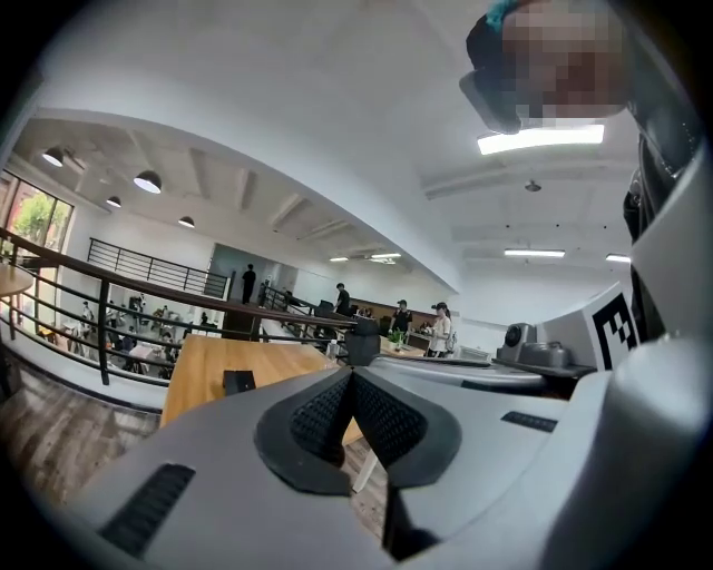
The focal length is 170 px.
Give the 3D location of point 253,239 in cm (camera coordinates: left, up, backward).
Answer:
(402.5, 180.2, -597.0)

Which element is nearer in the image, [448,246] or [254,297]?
[448,246]

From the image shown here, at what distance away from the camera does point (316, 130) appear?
1.409 m

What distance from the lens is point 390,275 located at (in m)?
6.141

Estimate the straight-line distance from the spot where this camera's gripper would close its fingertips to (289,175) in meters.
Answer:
1.660

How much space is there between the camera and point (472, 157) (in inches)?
71.55

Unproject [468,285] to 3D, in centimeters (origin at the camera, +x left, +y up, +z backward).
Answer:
(-324.2, -1.5, -424.6)

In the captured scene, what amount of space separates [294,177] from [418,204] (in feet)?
7.310

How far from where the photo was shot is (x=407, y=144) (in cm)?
201.8

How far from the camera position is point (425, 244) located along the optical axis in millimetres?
2841

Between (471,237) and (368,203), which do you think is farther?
(471,237)

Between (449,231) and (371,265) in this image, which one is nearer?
(449,231)

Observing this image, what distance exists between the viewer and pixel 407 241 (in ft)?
8.052

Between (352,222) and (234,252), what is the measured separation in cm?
613.1

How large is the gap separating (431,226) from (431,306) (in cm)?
270.9

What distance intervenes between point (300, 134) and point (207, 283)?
6355 millimetres

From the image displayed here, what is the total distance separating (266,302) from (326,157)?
6.152 m

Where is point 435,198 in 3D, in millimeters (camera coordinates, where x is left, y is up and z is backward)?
(-1489, 1605, -2734)

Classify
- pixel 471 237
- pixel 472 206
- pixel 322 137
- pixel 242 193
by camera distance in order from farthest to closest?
pixel 242 193
pixel 471 237
pixel 472 206
pixel 322 137

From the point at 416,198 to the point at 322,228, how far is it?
3.636 metres

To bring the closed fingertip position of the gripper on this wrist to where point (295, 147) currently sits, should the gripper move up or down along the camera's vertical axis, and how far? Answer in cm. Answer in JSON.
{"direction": "up", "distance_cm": 136.9}

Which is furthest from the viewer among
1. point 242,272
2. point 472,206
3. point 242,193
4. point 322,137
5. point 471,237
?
point 242,272

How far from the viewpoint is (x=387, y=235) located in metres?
2.148

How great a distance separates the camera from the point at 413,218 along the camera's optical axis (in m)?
2.622

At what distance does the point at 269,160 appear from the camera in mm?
1143

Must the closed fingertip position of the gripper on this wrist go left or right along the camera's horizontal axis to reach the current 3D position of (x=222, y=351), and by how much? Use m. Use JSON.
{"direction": "left", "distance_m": 0.788}

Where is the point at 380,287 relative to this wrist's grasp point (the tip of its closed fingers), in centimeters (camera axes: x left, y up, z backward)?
(-96.7, -5.1, -617.0)
